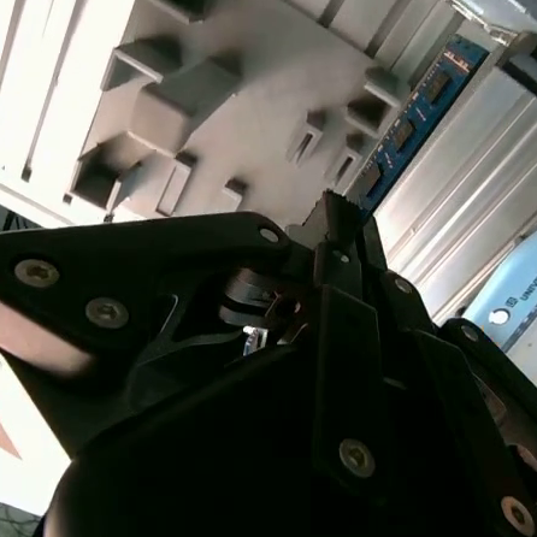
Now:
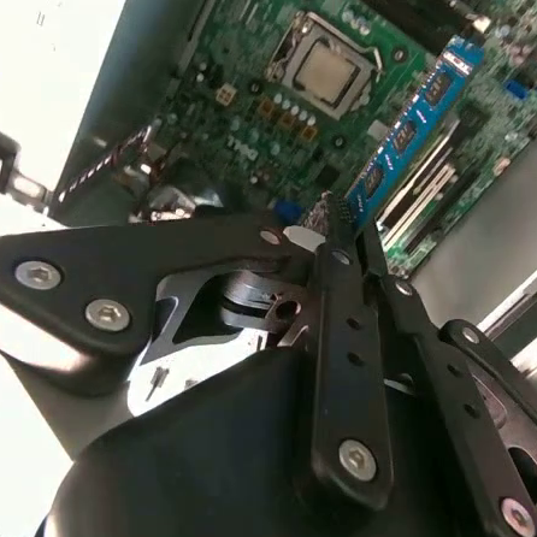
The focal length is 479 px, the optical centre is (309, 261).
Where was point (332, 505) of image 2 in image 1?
on the gripper
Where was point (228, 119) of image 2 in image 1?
out of view
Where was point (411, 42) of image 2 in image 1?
out of view
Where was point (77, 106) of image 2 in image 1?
out of view
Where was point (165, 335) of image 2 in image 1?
on the gripper
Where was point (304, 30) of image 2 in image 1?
out of view
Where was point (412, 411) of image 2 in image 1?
on the gripper
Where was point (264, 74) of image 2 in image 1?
out of view
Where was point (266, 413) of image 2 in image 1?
on the gripper
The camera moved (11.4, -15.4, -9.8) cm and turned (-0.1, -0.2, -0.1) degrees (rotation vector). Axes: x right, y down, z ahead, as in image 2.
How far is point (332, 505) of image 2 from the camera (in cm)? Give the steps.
In image 1: it moves with the camera, so can't triangulate
Depth ≈ 6.2 cm
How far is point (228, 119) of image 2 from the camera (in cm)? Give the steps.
In image 1: out of view, so can't triangulate
Depth ≈ 36.9 cm
